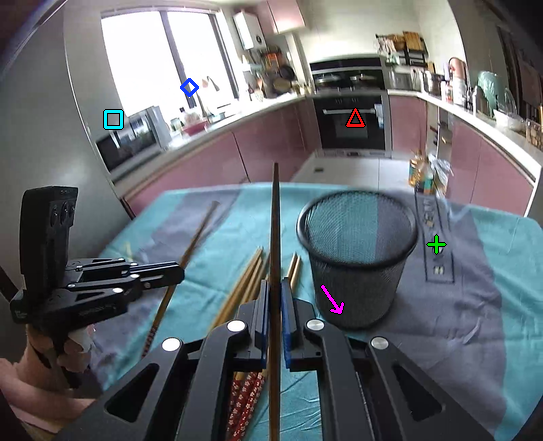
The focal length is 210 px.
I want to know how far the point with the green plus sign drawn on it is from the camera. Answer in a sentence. The range from the camera to the point with the green plus sign drawn on it is 19.4 centimeters.
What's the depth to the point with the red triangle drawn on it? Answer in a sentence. The z-distance from the camera to the point with the red triangle drawn on it is 181.6 centimeters.
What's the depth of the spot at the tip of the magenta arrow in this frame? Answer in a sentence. The z-distance from the camera to the spot at the tip of the magenta arrow is 15.7 centimeters.
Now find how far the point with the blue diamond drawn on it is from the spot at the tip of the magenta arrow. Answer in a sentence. Taking depth into account, the spot at the tip of the magenta arrow and the point with the blue diamond drawn on it are 200.7 centimeters apart.
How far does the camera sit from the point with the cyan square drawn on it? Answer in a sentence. The distance between the lens and the point with the cyan square drawn on it is 85.1 centimeters.
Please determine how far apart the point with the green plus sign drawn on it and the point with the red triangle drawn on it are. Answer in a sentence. Going straight from the point with the green plus sign drawn on it to the point with the red triangle drawn on it covers 215.4 centimeters.
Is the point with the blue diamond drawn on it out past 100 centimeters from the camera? yes
